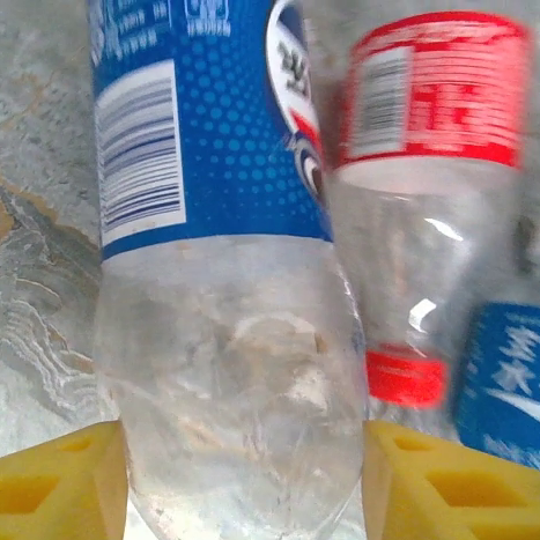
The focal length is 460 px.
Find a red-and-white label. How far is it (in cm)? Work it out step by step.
Location: (435, 87)
Edges: (346, 88), (524, 89)
Apparent size = √((524 − 346)² + (89 − 88)²) = 178 px
Real size ≈ 5.7 cm
Depth = focal length × real size / apparent size = 460 × 5.7 / 178 = 14.7 cm
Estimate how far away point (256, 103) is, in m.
0.098
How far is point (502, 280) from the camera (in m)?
0.233
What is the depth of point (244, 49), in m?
0.098
